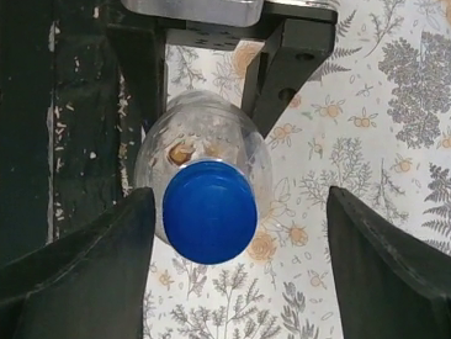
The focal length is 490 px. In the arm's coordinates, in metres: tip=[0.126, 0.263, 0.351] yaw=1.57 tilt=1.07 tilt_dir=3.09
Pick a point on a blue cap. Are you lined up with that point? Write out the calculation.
Blue cap: at (211, 218)
Where the gripper would land if it went straight down: (241, 197)
Offset right in the picture ≈ -0.009 m
Offset up in the picture ≈ -0.007 m
Picture right, in the arm's axes = (cos(yaw), sin(yaw)) = (cos(1.57), sin(1.57)) = (0.001, 1.000)
Picture up, in the arm's axes = (-sin(yaw), cos(yaw)) = (-1.000, 0.001)
Move = offset right × picture right + offset up × picture up = -0.009 × (0.001, 1.000) + (-0.007) × (-1.000, 0.001) = (0.007, -0.009) m
Target = tip + move = (0.126, 0.263) + (0.007, -0.009) = (0.133, 0.254) m
Length of the move = √(0.007² + (-0.009)²) = 0.011 m
Lined up (within 0.02 m)? 0.011 < 0.02, so yes
